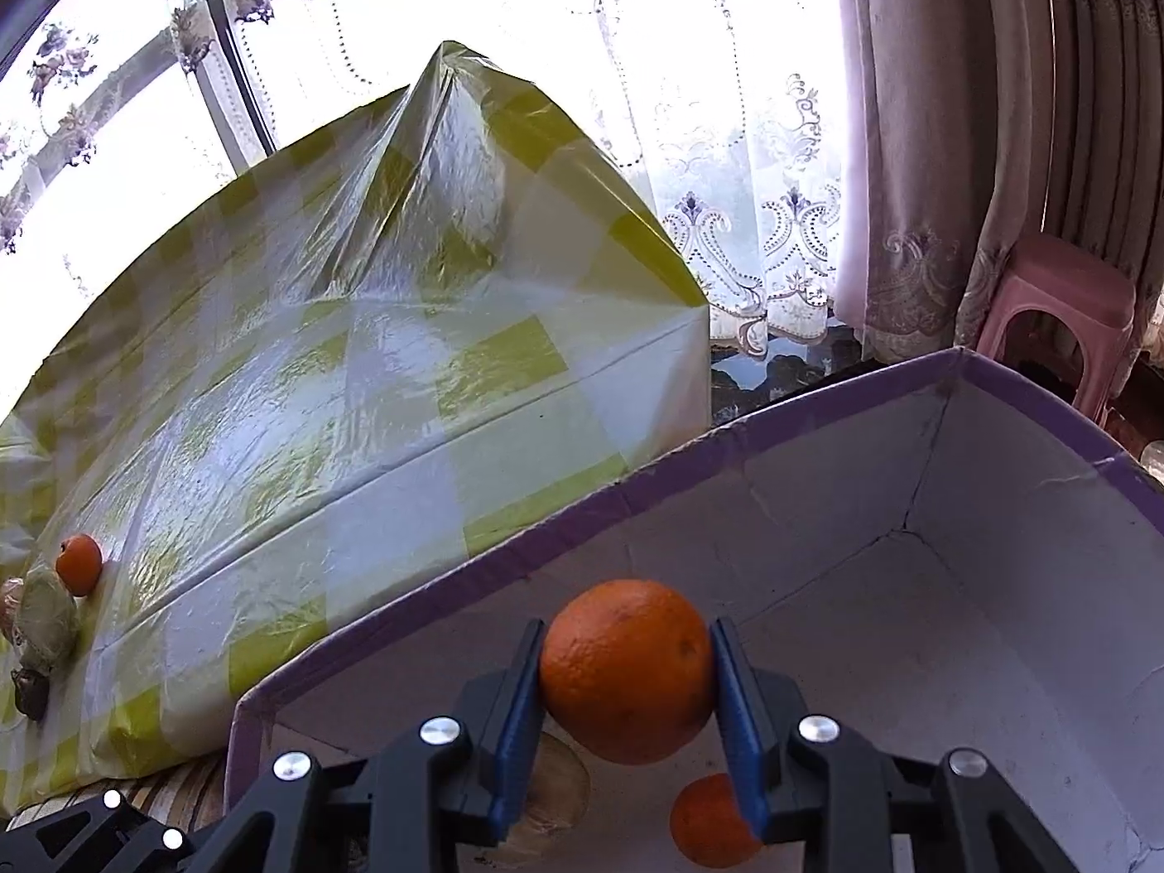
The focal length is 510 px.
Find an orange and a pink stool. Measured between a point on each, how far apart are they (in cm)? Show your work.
Orange: pixel (627, 680), depth ≈ 9.4 cm
Pink stool: pixel (1041, 280), depth ≈ 61.7 cm
Difference across the image ≈ 84.8 cm
Depth difference = 61.7 − 9.4 = 52.3 cm
Straight-line distance = √(difference across the image² + depth difference²) = √(84.8² + 52.3²) = 99.6 cm
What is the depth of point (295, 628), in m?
0.147
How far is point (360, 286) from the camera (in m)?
0.323
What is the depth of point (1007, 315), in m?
0.722
